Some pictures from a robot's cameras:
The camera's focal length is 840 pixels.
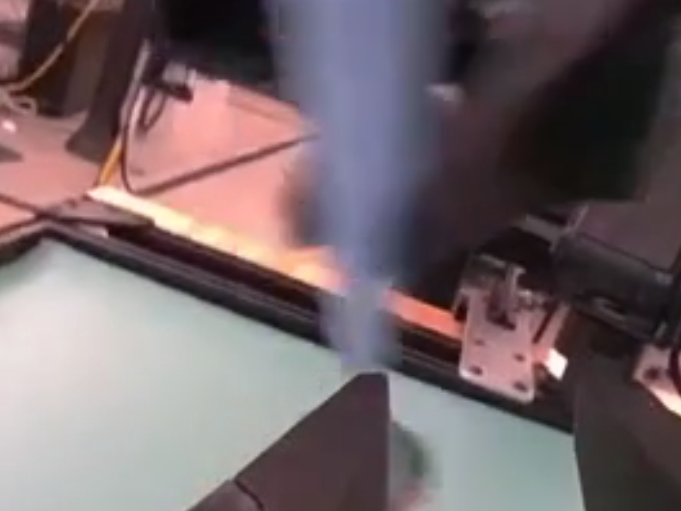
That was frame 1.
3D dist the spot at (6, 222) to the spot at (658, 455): 520 mm
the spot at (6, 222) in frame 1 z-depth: 539 mm
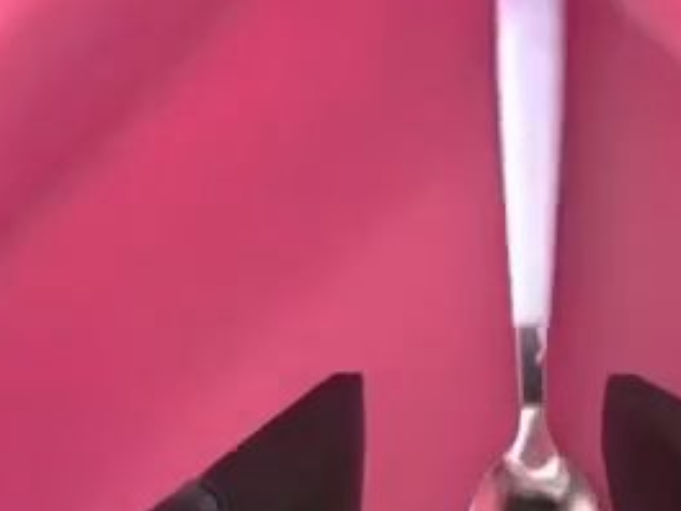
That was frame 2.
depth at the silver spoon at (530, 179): 183 mm
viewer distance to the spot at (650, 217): 184 mm
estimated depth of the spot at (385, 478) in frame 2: 196 mm
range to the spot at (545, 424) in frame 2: 184 mm
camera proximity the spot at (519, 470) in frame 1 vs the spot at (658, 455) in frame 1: the spot at (658, 455) in frame 1
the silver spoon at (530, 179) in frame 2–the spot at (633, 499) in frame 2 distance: 103 mm
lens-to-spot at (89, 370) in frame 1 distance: 426 mm
